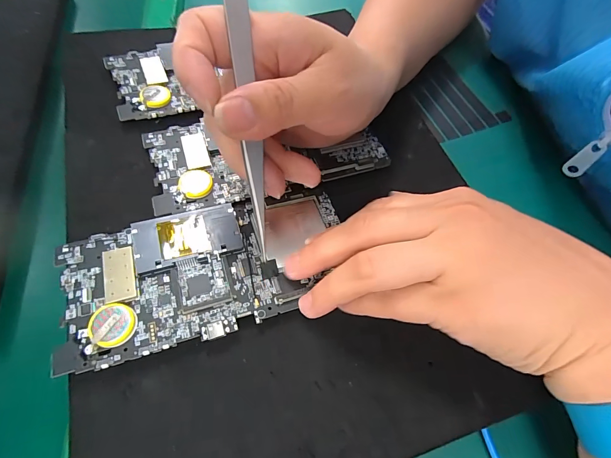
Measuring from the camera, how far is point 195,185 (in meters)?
0.203

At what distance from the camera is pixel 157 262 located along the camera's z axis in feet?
0.579

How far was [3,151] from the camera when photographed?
22.5 cm

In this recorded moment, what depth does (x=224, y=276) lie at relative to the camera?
0.181 m

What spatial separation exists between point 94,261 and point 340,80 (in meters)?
0.157

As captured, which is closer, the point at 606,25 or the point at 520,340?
the point at 520,340

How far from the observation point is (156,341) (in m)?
0.159

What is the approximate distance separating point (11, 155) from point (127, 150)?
8.0 cm

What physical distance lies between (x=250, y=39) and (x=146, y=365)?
16.1 centimetres

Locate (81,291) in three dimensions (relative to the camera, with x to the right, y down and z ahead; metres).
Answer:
(-0.113, 0.032, 0.166)

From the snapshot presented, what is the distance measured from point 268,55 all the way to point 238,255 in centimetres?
10.4

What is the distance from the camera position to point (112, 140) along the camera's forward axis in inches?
8.75

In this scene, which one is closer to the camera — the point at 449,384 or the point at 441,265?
the point at 441,265

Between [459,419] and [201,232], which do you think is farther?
[201,232]

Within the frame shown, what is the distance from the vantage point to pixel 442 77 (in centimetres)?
28.5

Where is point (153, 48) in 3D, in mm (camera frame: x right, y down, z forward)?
(-119, -141, 258)

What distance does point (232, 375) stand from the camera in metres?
0.163

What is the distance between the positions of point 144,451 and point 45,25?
1.118ft

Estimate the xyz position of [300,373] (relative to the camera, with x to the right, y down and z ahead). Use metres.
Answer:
(-0.002, 0.072, 0.165)

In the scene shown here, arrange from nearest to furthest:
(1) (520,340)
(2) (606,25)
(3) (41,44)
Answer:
(1) (520,340) → (2) (606,25) → (3) (41,44)

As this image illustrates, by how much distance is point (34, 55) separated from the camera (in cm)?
27.0

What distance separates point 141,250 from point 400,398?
0.502 feet

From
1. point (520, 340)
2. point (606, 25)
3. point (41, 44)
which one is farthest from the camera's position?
point (41, 44)
